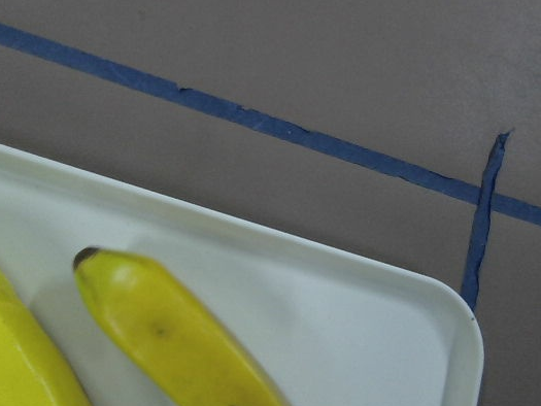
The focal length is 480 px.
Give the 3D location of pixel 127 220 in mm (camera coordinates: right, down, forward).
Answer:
(-63, 8, 214)

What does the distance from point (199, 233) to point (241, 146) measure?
0.047 meters

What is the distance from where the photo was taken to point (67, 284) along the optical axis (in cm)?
20.6

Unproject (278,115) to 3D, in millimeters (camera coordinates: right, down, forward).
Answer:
(4, -43, 238)

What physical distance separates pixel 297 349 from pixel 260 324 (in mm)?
20

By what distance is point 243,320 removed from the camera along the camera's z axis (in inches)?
8.38

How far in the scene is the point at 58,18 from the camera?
0.230m

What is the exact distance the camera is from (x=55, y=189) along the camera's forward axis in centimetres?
21.1

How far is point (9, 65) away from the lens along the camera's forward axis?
0.222 metres

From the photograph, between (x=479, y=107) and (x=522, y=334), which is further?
(x=479, y=107)

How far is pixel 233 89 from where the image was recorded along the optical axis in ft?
0.777

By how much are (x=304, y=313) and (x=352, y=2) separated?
166 millimetres

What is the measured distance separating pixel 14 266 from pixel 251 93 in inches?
5.17

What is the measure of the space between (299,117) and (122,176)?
0.089 metres

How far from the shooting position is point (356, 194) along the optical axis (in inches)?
9.28

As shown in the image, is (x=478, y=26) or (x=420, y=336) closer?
(x=420, y=336)

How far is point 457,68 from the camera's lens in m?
0.259

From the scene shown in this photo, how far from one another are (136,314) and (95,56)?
4.87 inches

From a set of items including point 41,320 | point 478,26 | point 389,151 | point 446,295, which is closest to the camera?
point 41,320

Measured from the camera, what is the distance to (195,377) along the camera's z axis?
0.190 meters

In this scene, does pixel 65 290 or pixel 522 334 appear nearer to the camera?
pixel 65 290

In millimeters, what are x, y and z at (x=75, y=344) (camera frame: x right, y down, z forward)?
(-81, 59, 201)

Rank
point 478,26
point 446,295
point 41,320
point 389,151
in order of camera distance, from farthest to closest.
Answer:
point 478,26
point 389,151
point 446,295
point 41,320
